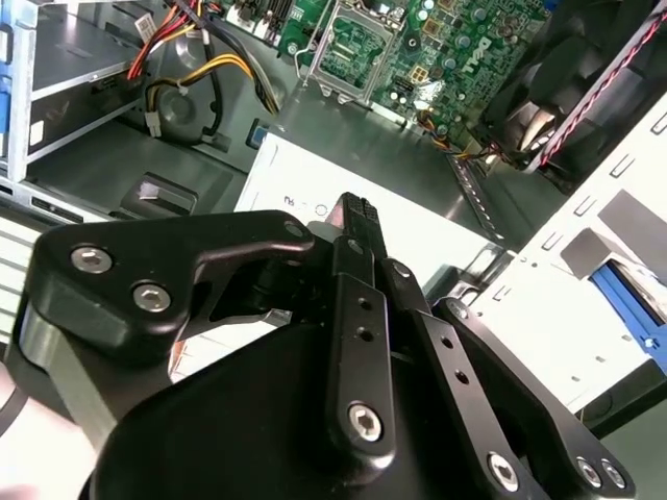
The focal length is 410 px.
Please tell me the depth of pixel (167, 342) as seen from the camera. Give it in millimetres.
68 mm
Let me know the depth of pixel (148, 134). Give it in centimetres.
34.1 cm
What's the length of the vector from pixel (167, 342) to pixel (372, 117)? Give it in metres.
0.275 m
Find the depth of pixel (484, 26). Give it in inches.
11.3 in
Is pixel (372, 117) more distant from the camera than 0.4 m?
No
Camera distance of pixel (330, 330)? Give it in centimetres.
8.3 cm
